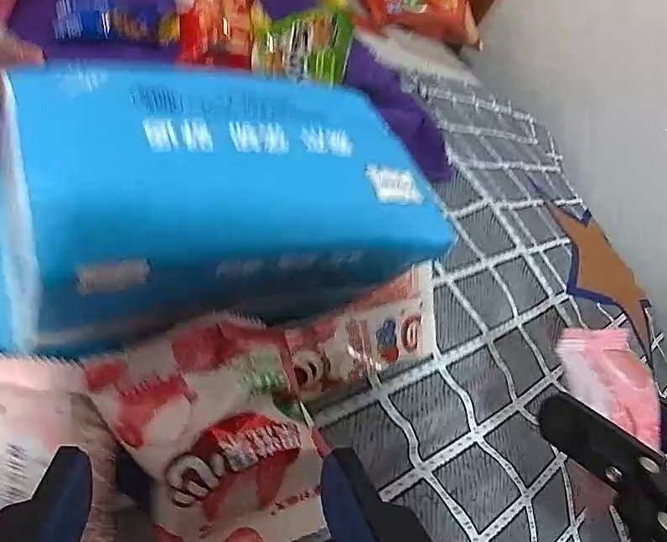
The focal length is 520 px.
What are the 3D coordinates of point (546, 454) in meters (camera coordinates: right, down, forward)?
(0.112, 0.086, 0.234)

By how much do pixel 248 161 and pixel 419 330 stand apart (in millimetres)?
92

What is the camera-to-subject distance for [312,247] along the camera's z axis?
15.5 cm

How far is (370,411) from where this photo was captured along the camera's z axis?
0.199m

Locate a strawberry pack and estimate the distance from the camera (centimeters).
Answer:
[224, 458], 13.2 centimeters

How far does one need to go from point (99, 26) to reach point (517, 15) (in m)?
0.575

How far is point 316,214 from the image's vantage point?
0.160 m

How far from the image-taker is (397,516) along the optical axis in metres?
0.087

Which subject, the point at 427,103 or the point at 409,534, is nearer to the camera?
the point at 409,534

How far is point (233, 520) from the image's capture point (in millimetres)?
133

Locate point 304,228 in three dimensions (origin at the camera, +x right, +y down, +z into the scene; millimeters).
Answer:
(-8, -13, 154)

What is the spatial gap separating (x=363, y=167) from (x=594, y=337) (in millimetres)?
111

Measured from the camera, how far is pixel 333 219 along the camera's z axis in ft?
0.534

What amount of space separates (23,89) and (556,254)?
356 mm

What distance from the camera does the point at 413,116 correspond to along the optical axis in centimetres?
28.6

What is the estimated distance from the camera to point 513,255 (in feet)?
1.069

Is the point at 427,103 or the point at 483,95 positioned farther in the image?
the point at 483,95

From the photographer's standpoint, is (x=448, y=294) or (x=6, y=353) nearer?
(x=6, y=353)
